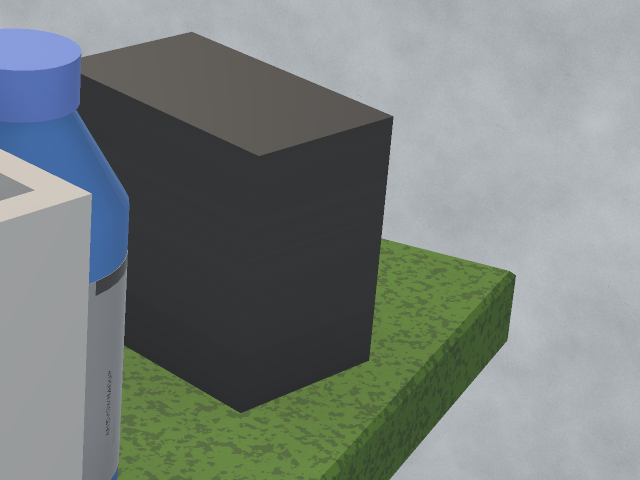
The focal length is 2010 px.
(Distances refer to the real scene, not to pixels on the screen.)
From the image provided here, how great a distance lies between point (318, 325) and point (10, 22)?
1.779ft

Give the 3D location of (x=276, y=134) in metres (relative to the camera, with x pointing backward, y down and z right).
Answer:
(-0.571, -0.030, -0.012)

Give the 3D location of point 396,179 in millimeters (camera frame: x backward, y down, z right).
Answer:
(-1031, -31, 39)

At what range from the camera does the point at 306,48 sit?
1.026m

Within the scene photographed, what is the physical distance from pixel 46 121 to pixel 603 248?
55.9 cm

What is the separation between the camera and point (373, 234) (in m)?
0.604

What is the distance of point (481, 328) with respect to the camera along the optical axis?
670 millimetres

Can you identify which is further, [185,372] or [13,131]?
[185,372]

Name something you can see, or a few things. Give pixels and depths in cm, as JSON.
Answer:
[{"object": "block", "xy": [241, 214], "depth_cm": 56.6}]

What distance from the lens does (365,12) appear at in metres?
1.005

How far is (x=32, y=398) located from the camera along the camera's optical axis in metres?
0.434

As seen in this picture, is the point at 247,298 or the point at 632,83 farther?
the point at 632,83

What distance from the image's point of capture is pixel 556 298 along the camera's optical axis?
1017 millimetres

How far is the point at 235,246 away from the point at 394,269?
4.96 inches

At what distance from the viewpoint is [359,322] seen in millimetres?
615

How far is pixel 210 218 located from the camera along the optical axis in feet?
1.892

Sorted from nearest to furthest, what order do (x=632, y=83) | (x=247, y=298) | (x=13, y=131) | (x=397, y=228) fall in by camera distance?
(x=13, y=131), (x=247, y=298), (x=632, y=83), (x=397, y=228)

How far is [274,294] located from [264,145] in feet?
0.151
